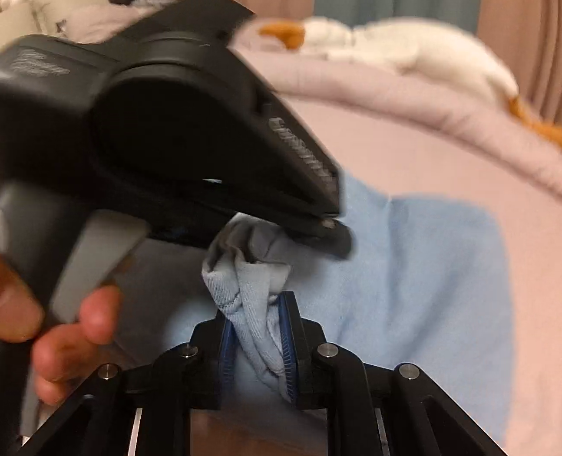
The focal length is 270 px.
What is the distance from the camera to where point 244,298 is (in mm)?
101

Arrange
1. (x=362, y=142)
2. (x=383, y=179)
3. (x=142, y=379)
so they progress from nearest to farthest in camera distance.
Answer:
(x=142, y=379)
(x=383, y=179)
(x=362, y=142)

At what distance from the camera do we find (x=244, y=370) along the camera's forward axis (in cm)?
10.8

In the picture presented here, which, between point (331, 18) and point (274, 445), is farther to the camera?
point (331, 18)

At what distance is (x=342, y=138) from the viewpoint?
33.1 centimetres

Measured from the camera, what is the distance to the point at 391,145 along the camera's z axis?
32.9 cm

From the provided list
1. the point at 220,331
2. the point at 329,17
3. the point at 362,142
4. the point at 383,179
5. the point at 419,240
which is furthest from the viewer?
the point at 329,17

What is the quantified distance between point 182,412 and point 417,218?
0.174m

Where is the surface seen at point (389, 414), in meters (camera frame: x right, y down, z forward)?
(0.033, 0.055, 0.061)

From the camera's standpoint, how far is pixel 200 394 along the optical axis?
62 mm

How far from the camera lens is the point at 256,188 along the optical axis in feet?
0.255

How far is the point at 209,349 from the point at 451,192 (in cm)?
29.5

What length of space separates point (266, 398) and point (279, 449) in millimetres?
27

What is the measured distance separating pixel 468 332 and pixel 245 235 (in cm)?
13.3

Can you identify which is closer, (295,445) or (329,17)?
(295,445)

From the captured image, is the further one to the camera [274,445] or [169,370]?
[274,445]

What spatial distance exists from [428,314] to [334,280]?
0.192 ft

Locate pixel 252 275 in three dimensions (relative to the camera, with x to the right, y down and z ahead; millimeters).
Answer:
(-11, 19, 105)

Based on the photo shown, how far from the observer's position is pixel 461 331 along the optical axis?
11.6 cm

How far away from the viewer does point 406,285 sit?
13.9 cm

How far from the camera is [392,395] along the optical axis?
0.206ft

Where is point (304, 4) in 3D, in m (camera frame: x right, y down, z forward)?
(0.133, -1.039, 0.919)

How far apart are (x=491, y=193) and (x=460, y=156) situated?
93 millimetres
